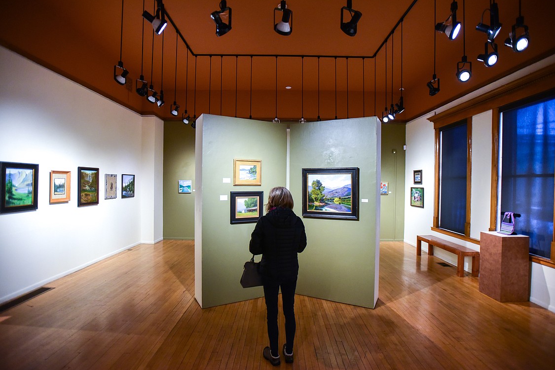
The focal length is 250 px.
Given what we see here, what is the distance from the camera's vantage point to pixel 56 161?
4635 millimetres

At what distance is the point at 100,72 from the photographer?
5654 mm

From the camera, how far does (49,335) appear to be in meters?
2.92

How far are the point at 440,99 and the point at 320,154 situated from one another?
4428 mm

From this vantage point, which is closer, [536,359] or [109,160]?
[536,359]

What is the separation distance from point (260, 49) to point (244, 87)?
2.32 metres

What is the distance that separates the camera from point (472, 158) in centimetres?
519

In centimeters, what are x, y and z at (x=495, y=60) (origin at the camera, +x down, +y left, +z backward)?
(-173, -305, -350)

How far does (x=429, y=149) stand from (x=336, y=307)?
5.16m

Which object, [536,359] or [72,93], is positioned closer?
[536,359]

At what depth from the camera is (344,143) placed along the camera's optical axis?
3.74 metres

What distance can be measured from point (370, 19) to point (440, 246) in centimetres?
483

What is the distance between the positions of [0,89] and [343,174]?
5.08m

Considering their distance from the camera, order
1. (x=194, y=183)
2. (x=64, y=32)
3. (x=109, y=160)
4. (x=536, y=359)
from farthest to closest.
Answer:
(x=194, y=183)
(x=109, y=160)
(x=64, y=32)
(x=536, y=359)

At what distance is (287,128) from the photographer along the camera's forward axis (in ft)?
14.2

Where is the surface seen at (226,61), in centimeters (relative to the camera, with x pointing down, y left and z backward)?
(-297, 123, -612)

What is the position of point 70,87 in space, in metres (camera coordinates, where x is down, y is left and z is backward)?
(-1.86, 3.94, -4.88)

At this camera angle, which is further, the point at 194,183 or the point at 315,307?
the point at 194,183

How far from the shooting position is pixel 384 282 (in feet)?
15.2

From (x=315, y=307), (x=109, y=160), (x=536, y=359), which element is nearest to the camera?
(x=536, y=359)

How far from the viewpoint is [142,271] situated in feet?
16.8

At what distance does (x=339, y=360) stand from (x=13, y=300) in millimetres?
4691

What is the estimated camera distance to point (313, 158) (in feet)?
13.0
